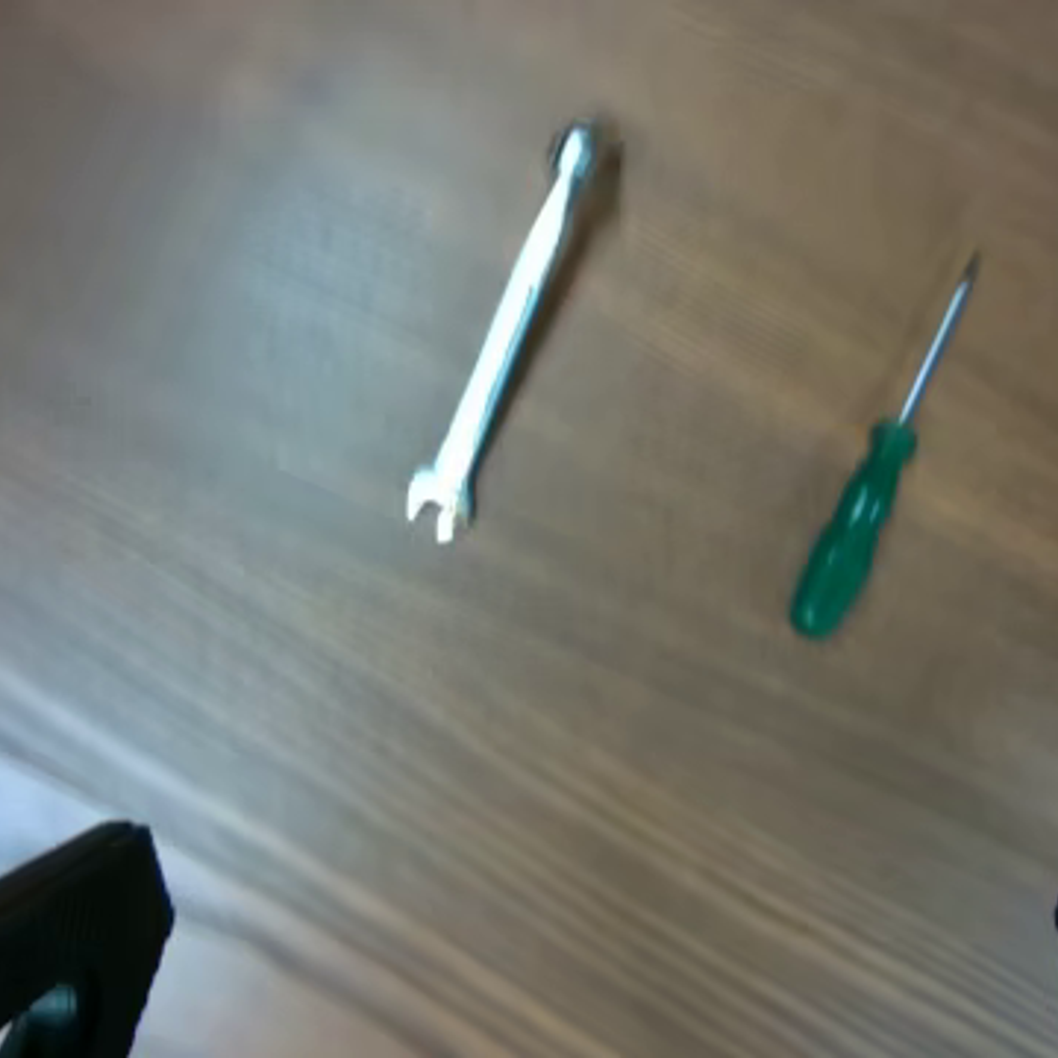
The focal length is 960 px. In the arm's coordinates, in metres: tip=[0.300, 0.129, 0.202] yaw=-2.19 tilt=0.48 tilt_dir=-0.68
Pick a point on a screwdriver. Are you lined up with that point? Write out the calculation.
Screwdriver: at (833, 583)
Going straight down, the gripper lands at: (597, 649)
Error right in the image: about 0.073 m
Error up in the image: about 0.023 m
Image right, in the arm's axes = (cos(yaw), sin(yaw)) = (cos(-2.19), sin(-2.19)) = (-0.580, -0.814)
Image up, in the arm's axes = (-sin(yaw), cos(yaw)) = (0.814, -0.580)
Move = error right * image right + error up * image up = 0.073 * (-0.580, -0.814) + 0.023 * (0.814, -0.580) = (-0.024, -0.073) m
Goal = tip + move = (0.300, 0.129) + (-0.024, -0.073) = (0.276, 0.056) m
Length of the move = sqrt((-0.024)^2 + (-0.073)^2) = 0.077 m
Lined up (within 0.02 m)? 0.077 >= 0.02, so no
